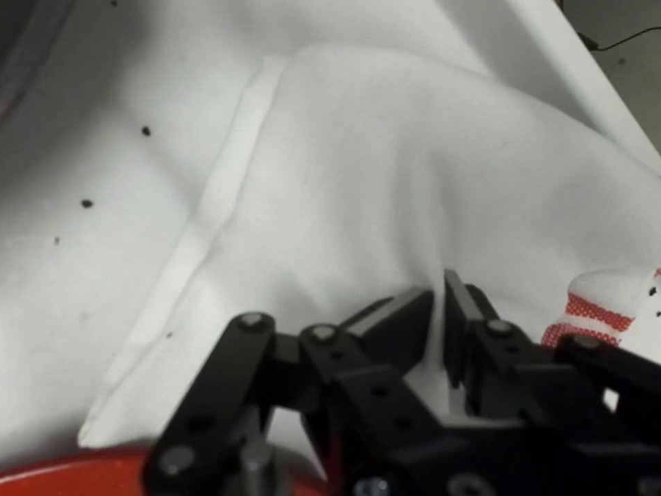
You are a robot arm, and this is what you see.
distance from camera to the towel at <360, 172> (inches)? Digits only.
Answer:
6.8
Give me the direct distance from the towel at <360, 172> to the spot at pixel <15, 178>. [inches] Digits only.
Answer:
4.4
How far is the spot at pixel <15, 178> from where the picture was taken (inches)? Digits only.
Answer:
6.4
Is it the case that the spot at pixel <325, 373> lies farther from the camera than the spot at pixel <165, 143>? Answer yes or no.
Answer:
No.
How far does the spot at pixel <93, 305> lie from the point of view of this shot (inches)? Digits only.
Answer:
6.9
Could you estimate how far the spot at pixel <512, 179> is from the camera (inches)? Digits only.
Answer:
6.9
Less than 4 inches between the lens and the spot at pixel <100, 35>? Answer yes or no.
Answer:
No.
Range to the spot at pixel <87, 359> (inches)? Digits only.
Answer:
7.0
